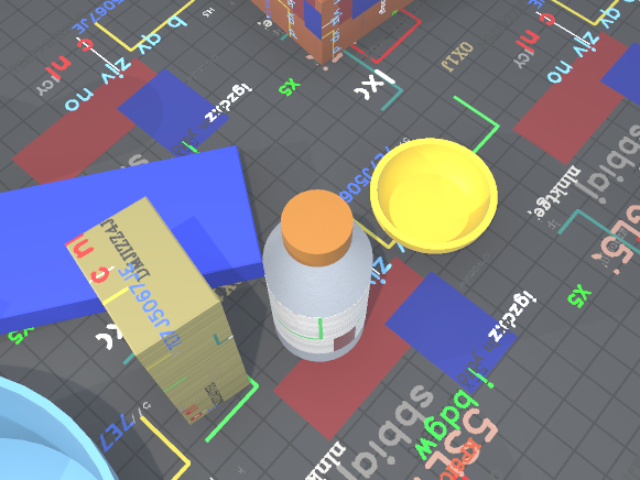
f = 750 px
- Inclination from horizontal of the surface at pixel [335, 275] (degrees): 63°
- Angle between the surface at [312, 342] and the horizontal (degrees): 90°
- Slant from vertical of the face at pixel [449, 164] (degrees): 29°
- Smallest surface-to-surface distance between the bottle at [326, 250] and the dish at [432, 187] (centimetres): 3.2 cm
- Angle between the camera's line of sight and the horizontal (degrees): 64°
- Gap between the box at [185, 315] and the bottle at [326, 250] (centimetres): 2.7 cm
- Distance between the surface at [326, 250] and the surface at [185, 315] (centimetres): 6.2 cm
